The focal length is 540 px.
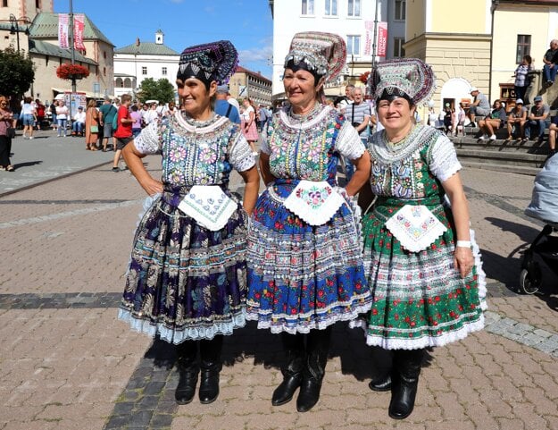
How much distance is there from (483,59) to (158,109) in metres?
19.5

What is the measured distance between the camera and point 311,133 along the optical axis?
3.08m

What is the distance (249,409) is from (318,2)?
4881cm

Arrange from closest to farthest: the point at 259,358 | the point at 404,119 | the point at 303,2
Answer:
the point at 404,119 → the point at 259,358 → the point at 303,2

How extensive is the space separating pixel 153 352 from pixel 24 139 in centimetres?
2387

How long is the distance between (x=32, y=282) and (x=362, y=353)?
11.3 feet

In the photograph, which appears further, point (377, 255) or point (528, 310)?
point (528, 310)

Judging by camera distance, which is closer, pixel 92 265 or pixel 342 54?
pixel 342 54

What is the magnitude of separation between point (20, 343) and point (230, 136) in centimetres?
238

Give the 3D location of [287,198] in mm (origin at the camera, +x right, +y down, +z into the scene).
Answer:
(45, -91, 3051)

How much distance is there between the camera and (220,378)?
3596 millimetres

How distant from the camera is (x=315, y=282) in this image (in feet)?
9.94

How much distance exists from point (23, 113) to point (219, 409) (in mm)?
25634

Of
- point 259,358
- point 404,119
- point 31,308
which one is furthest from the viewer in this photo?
point 31,308

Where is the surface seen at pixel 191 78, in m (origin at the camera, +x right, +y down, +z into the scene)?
(-0.49, -0.76, 3.02)

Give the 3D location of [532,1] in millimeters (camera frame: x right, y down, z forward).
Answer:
(14504, -12206, 30859)

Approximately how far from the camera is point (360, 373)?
3672 millimetres

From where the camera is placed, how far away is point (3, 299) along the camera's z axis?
4.97 m

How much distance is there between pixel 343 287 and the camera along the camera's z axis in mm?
3035

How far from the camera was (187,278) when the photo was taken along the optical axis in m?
3.04

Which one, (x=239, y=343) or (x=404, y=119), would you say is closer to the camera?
(x=404, y=119)

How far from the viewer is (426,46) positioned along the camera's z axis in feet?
99.1

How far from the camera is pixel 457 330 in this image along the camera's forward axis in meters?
3.06
